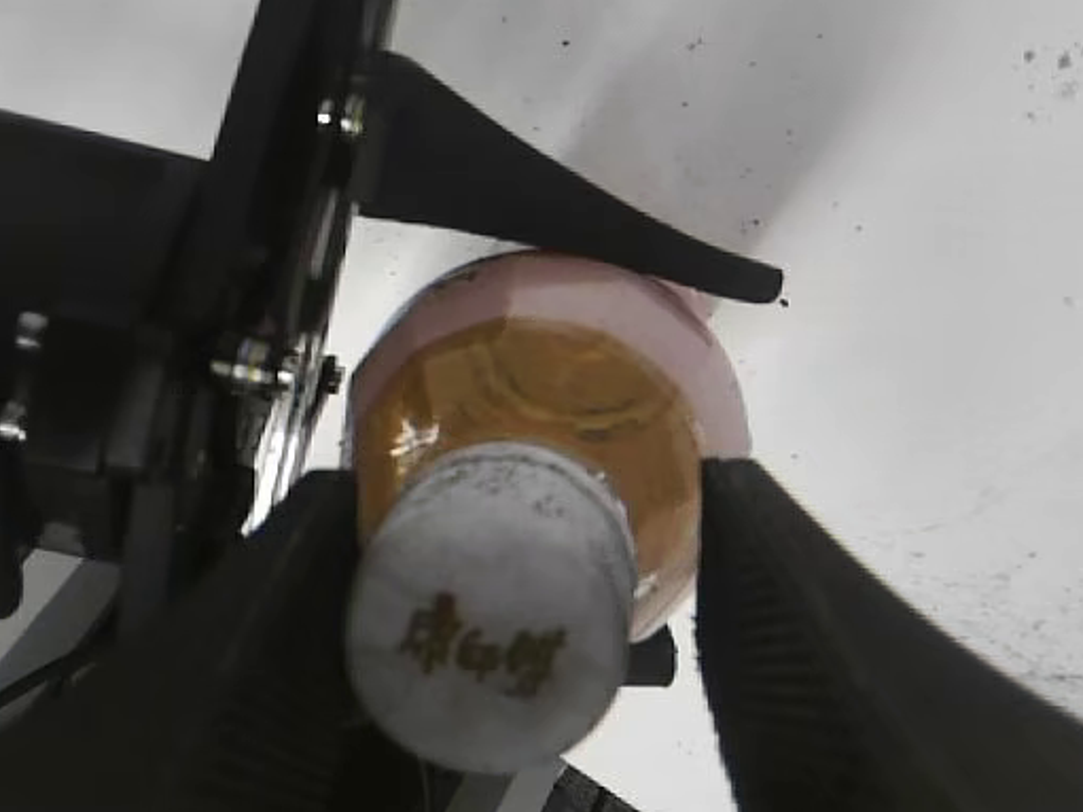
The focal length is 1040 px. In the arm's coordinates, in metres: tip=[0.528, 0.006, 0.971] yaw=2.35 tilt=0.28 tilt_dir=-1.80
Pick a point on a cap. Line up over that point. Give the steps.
Cap: pixel (486, 632)
Where the gripper would land: (531, 543)
Offset right in the image ≈ -0.002 m
Offset up in the image ≈ 0.001 m
Image right, in the arm's axes = (cos(yaw), sin(yaw)) = (cos(2.35), sin(2.35)) = (-0.703, 0.711)
Image up, in the arm's axes = (-sin(yaw), cos(yaw)) = (-0.711, -0.703)
Move = offset right · image right + offset up · image up = -0.002 · (-0.703, 0.711) + 0.001 · (-0.711, -0.703) = (0.001, -0.002) m
Goal = tip + move = (0.528, 0.006) + (0.001, -0.002) = (0.529, 0.004) m
Length of the move = √(0.001² + (-0.002)²) = 0.002 m
Already lined up (within 0.02 m)? 0.002 < 0.02, so yes
